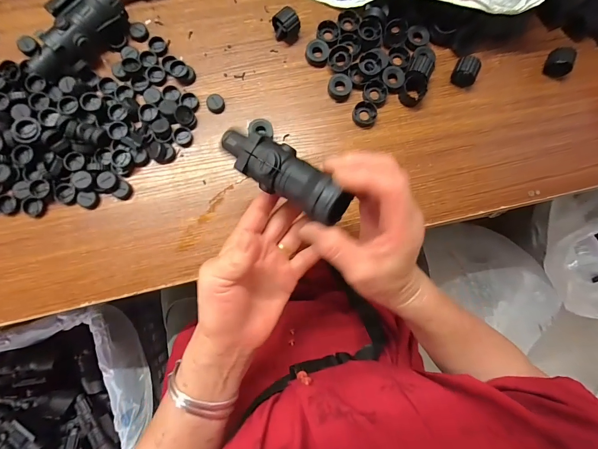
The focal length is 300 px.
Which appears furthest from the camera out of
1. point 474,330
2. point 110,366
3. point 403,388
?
point 110,366

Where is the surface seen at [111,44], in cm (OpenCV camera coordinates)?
(-22.9, -22.0, 37.3)

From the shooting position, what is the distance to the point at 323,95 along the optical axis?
39.3 centimetres

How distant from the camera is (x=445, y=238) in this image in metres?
0.757

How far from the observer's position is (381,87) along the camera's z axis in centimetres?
39.5

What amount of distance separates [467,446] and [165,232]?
1.117ft

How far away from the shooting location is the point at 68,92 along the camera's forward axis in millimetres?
358

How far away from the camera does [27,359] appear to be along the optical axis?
1.923ft

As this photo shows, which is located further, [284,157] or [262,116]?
[262,116]

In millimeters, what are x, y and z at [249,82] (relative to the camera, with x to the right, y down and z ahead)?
(-64, -181, 389)

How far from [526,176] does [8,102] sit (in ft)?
2.088

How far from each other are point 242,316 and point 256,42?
13.56 inches

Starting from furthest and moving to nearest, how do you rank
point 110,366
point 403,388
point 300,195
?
point 110,366, point 403,388, point 300,195

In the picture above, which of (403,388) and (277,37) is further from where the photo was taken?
(277,37)

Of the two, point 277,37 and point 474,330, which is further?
point 277,37

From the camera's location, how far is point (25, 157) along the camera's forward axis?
341 mm

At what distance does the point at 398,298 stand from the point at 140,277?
281mm

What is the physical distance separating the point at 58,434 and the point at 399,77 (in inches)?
34.84

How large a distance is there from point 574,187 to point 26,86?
69.2 cm

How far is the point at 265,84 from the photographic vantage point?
0.391m

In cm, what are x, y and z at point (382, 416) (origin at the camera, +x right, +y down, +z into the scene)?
(6.7, 15.4, 24.5)

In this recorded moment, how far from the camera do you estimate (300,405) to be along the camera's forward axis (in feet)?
0.881

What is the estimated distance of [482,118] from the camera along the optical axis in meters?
0.405
